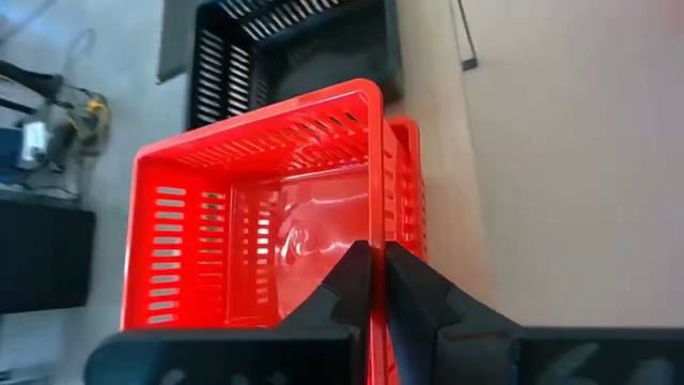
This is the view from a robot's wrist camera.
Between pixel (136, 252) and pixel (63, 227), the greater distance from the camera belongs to pixel (63, 227).
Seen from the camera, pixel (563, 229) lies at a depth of 11.3 inches.
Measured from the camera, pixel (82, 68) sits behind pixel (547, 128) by 102.7 inches.
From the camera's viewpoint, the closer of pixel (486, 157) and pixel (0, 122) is pixel (486, 157).
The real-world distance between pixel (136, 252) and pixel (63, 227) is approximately 104.5 inches.
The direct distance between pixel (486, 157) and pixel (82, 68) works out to 144.1 inches.
